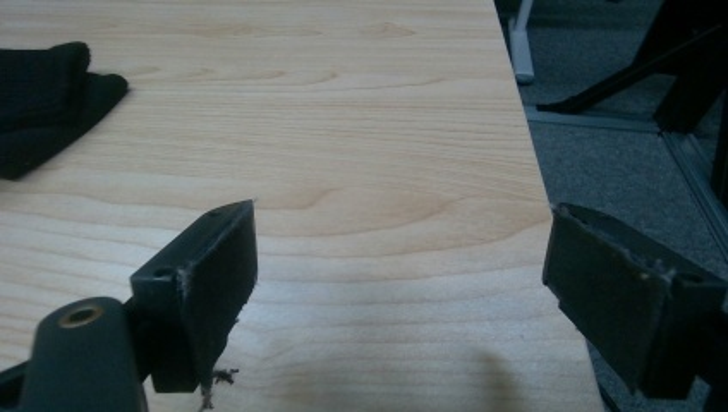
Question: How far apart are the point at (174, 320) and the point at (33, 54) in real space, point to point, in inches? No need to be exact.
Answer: 9 inches

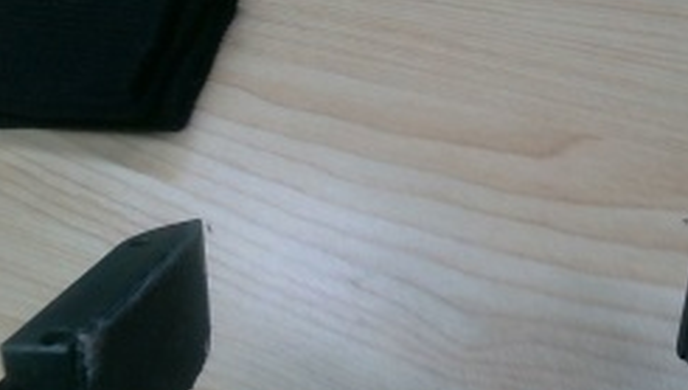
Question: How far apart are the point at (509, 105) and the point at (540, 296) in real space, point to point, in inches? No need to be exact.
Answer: 3 inches

